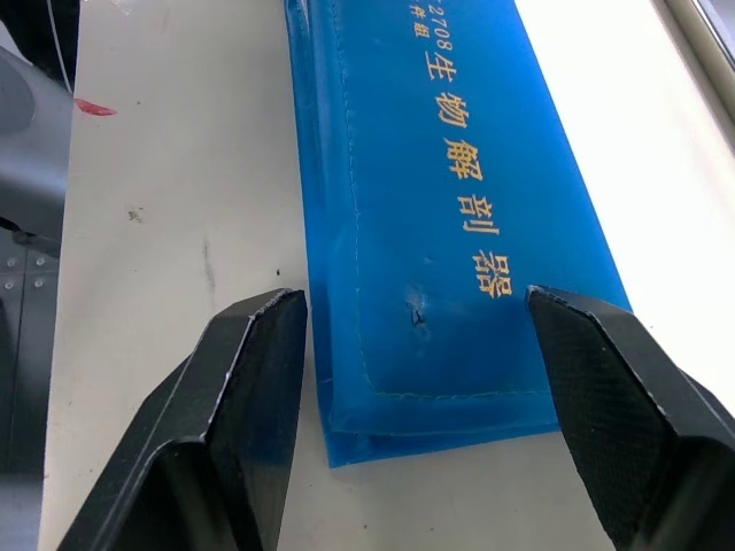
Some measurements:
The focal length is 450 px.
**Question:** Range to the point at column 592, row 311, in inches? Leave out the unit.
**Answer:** 3.0

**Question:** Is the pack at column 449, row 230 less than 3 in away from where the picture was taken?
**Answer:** no

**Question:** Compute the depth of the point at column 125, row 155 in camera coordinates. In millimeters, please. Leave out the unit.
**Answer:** 115

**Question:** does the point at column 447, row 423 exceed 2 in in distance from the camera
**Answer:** yes

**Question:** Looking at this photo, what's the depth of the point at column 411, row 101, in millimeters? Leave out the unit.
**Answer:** 123

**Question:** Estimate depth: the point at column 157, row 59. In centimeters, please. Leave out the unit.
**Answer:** 13.2

